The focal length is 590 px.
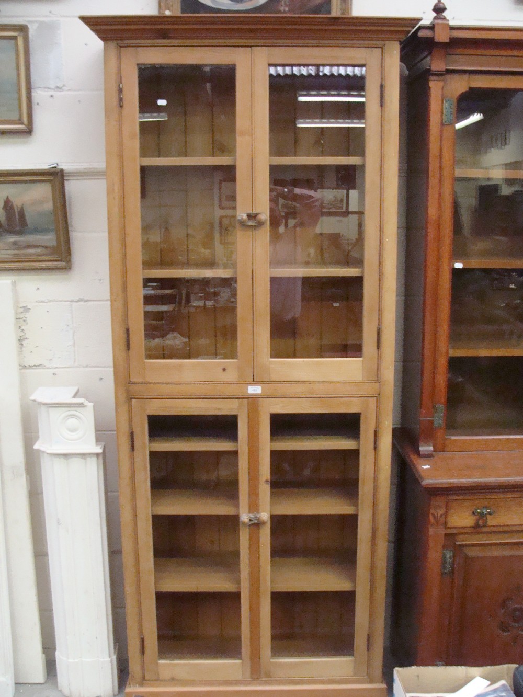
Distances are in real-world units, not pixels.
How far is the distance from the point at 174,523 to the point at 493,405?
106 cm

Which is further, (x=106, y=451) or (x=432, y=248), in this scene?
(x=106, y=451)

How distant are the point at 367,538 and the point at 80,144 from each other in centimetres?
150

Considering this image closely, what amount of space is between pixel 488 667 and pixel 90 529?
1.18 metres

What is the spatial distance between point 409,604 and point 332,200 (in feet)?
4.13

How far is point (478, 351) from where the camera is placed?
175 centimetres

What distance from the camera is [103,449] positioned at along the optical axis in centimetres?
181

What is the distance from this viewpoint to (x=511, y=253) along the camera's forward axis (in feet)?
5.83

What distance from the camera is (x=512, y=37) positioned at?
1.55m

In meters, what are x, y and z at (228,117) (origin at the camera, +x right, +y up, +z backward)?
(-0.09, 0.62, -1.57)

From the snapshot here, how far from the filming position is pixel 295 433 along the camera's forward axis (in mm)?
1704

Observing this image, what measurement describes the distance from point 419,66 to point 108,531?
1.69 metres

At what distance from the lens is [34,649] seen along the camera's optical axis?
6.51ft

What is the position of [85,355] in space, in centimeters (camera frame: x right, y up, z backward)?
(-59, -2, -197)

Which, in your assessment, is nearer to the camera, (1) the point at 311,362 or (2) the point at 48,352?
(1) the point at 311,362

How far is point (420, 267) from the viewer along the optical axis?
1.71 meters

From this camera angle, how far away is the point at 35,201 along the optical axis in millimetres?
1861

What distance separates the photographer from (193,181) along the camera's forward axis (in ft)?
5.31

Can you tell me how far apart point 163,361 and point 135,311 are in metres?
0.16

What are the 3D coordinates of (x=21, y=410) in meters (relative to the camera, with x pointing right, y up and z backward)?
(-0.79, -0.20, -1.93)
